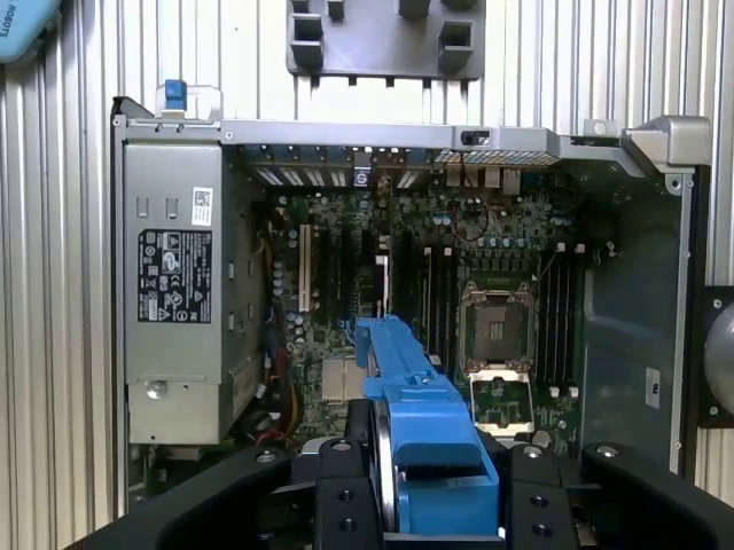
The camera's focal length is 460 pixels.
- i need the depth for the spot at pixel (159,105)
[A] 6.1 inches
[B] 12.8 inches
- [B]
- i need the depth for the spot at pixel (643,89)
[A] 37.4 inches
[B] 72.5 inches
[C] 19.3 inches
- [C]
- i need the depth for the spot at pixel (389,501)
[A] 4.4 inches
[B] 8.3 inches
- [A]
